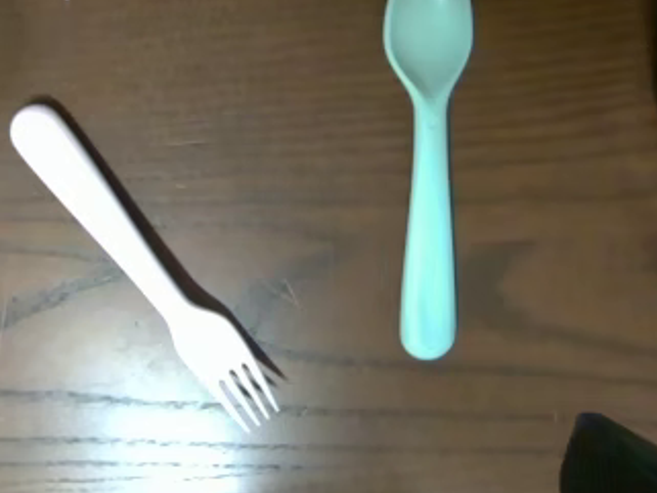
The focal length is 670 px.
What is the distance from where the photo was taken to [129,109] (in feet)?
0.845

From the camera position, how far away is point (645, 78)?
0.272 meters

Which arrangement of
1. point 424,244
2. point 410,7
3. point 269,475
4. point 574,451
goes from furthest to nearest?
point 269,475 > point 424,244 > point 410,7 > point 574,451

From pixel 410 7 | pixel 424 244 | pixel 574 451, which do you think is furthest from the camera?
pixel 424 244

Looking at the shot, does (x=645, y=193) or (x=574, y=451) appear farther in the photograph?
(x=645, y=193)

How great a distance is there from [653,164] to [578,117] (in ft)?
0.118

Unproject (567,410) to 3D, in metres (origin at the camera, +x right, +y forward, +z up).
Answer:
(0.099, 0.299, -0.069)

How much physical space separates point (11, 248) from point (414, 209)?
0.549 ft

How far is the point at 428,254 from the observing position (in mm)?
273

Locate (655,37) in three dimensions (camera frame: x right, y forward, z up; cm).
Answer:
(12.4, 27.0, 8.0)

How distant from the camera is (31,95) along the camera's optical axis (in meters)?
0.253

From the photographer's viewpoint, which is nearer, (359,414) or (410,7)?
(410,7)

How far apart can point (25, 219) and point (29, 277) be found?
0.081 ft

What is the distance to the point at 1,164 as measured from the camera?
10.12 inches

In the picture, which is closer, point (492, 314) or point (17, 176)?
point (17, 176)

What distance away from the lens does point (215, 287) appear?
0.276 m

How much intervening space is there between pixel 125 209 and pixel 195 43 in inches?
2.86

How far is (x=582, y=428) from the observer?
0.099 metres

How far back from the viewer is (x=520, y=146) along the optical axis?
274 millimetres

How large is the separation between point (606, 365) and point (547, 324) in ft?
0.102

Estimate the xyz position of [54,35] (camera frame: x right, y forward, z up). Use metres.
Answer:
(-0.109, 0.249, 0.084)

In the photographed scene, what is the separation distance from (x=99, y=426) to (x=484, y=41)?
0.226 m

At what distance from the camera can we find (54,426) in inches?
11.11
